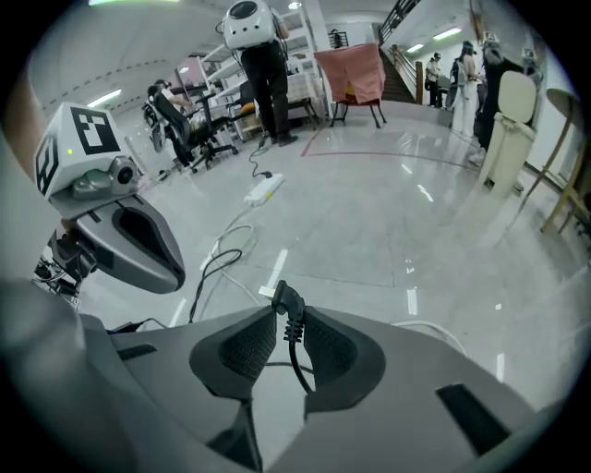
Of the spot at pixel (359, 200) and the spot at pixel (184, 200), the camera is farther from the spot at pixel (184, 200).
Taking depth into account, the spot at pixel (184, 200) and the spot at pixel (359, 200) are 1.195 meters apart.
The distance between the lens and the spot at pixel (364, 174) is 0.561 meters.
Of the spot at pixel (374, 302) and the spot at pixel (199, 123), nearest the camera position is the spot at pixel (374, 302).
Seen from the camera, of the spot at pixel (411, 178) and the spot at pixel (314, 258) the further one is the spot at pixel (411, 178).
